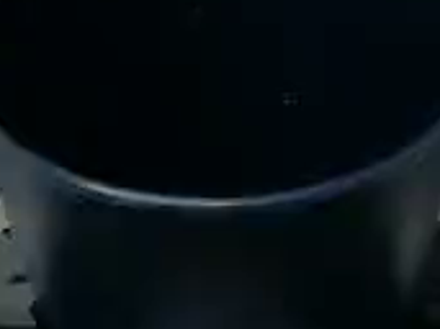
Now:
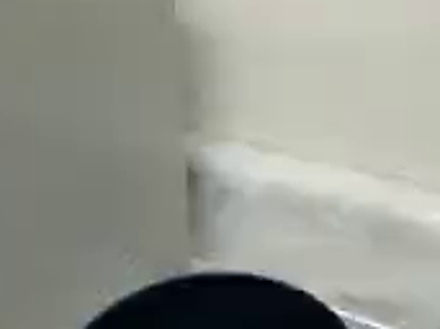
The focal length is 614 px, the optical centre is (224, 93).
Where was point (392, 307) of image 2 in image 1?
hidden
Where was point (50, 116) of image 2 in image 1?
out of view
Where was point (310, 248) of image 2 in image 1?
out of view
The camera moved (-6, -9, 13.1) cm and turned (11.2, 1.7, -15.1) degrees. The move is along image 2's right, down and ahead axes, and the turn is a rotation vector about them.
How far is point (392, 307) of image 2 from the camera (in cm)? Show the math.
Same point in image 1: hidden, so can't triangulate
Depth: about 39.2 cm
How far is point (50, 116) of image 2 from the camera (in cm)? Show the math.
Same point in image 1: out of view, so can't triangulate
Depth: about 28.7 cm
